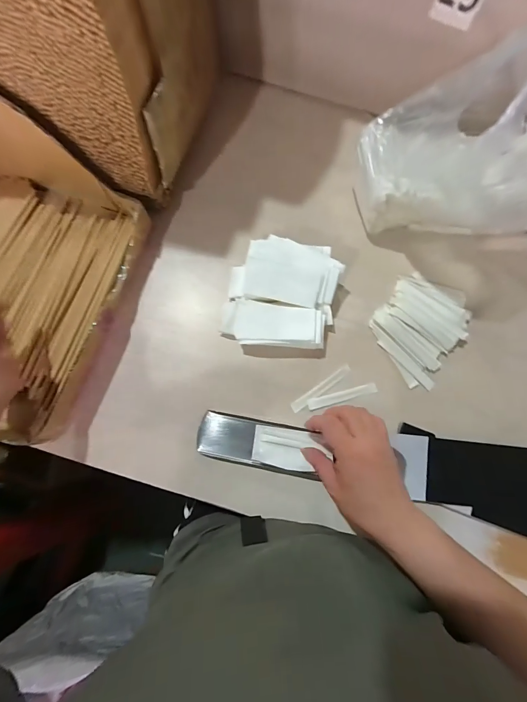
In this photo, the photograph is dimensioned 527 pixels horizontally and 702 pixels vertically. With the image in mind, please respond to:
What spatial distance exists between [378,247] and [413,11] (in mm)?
283

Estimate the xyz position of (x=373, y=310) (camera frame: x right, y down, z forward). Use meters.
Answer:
(0.150, -0.054, 0.431)

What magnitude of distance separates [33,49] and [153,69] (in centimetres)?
10.4

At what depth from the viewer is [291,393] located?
418 mm

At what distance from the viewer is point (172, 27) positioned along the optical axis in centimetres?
34.8

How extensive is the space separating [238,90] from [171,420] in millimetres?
526

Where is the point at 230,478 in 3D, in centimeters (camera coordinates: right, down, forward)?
(-4.0, 15.7, 39.2)

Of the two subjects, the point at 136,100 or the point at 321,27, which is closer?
the point at 136,100

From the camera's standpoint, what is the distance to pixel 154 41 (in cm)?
32.9

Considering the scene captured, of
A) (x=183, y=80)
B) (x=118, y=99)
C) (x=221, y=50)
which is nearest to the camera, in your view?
(x=118, y=99)

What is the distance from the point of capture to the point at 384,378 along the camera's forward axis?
41.0 centimetres

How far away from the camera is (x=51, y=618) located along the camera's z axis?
2.061ft

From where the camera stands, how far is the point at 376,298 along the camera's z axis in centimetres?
43.6

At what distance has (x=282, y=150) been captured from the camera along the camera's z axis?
50.3 cm

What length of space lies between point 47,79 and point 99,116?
0.162 ft

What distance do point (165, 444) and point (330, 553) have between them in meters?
0.23

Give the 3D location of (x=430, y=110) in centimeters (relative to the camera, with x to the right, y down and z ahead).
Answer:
(19.0, -27.2, 36.2)

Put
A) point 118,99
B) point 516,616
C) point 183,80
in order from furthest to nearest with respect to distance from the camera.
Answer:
1. point 183,80
2. point 118,99
3. point 516,616

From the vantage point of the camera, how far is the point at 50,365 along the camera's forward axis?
39.6 centimetres

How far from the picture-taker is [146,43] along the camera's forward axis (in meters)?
0.32

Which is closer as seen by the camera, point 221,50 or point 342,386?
point 342,386

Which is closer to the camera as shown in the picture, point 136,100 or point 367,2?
point 136,100

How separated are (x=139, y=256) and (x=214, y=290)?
0.358 ft
